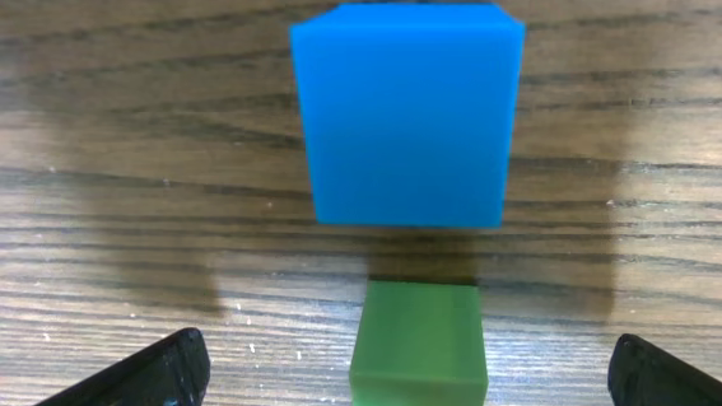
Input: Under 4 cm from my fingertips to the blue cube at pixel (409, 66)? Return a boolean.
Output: false
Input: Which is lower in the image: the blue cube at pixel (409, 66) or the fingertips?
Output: The fingertips are lower in the image.
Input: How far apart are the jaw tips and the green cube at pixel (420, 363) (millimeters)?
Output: About 21 mm straight-line.
